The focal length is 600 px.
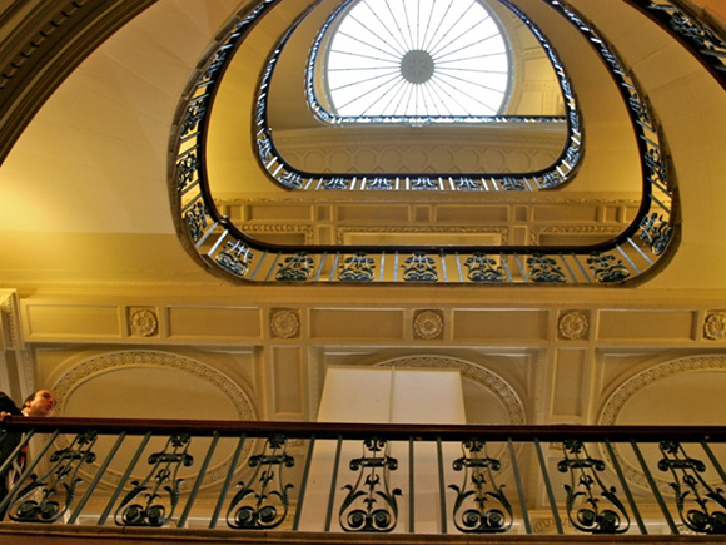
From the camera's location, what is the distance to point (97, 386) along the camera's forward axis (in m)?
6.75

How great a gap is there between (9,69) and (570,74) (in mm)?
8614

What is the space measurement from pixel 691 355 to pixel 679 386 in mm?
401

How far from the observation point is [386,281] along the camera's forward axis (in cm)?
662

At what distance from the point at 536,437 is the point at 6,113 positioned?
3.18m

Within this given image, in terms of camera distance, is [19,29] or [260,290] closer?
[19,29]

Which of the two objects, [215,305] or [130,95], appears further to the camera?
[215,305]

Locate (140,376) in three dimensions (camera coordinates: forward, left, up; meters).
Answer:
(6.75, 2.47, -1.16)

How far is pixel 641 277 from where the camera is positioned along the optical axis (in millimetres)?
6172

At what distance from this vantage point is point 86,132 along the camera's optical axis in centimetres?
539

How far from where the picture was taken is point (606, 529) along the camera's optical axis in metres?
2.87

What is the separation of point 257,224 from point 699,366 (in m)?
6.93

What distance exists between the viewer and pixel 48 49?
2.70 meters

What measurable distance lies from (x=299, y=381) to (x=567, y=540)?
4179mm

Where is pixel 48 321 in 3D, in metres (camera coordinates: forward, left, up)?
(6.43, 3.32, -0.52)

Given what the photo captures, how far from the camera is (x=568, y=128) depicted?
33.7 feet

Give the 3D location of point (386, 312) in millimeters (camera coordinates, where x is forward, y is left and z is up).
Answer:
(6370, -248, -425)

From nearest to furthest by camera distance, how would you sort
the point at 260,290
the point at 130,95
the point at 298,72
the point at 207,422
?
the point at 207,422, the point at 130,95, the point at 260,290, the point at 298,72

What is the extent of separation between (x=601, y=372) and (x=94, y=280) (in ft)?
18.1

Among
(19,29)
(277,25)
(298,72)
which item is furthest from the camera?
(298,72)

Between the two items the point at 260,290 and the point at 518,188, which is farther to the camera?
the point at 518,188

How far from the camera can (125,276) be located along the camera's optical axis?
251 inches

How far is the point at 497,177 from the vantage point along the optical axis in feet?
33.8
